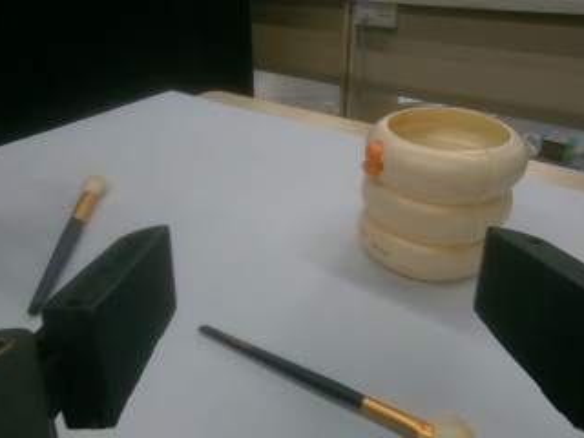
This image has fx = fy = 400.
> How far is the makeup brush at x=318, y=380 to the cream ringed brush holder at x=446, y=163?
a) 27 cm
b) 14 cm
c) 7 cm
b)
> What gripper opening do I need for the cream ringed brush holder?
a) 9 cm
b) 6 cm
a)
